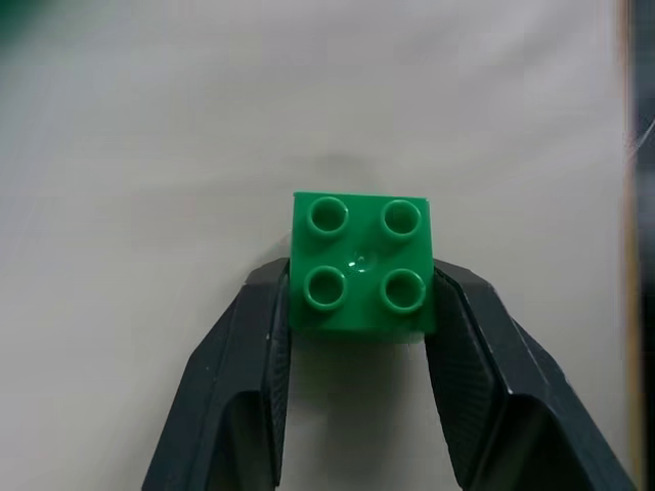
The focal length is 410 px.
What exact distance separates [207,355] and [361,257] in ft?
0.13

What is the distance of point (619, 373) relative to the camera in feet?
0.35

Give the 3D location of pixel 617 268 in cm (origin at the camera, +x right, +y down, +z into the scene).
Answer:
(8.7, 0.6, 11.9)

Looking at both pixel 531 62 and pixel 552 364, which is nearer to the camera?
pixel 552 364

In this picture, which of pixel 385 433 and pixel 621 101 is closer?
pixel 385 433

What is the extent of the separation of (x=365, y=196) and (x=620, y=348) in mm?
83

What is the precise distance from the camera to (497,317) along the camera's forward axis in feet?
0.23

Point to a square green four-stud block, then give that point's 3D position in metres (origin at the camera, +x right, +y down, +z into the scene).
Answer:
[359,267], at (0.007, 0.004, 0.089)

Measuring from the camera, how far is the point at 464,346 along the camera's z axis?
7.1cm

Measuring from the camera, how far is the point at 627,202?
0.13 meters

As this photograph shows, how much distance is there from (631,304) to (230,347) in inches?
4.48

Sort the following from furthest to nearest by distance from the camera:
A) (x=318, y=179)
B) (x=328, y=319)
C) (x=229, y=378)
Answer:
(x=318, y=179), (x=328, y=319), (x=229, y=378)

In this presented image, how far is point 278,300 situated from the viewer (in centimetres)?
7.8

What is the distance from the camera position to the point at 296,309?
88mm

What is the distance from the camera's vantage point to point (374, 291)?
0.09 meters

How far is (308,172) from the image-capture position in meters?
0.12

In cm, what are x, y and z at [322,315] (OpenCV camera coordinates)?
(-0.1, 1.5, 8.7)

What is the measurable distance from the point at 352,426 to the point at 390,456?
0.036 feet
